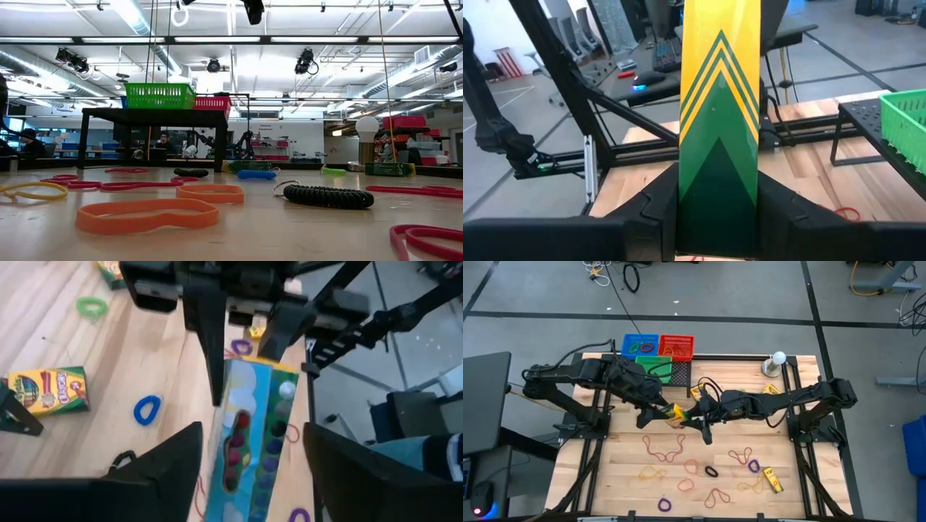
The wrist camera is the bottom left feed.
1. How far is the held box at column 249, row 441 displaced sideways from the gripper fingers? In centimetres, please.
From here, 0.3 centimetres to the left.
